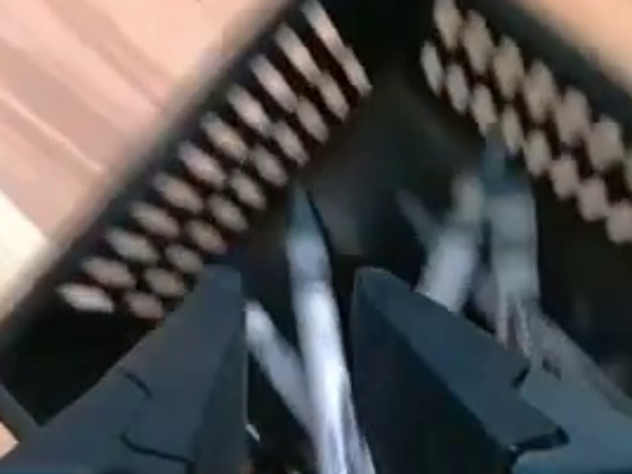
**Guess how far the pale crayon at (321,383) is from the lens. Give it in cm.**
~16.3 cm

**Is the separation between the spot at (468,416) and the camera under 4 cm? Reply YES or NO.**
NO

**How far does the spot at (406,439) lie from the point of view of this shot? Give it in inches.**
~3.4 in

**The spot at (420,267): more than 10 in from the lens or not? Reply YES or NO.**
NO

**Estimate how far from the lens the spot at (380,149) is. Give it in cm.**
~17.5 cm

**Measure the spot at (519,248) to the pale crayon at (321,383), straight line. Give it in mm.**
~48 mm

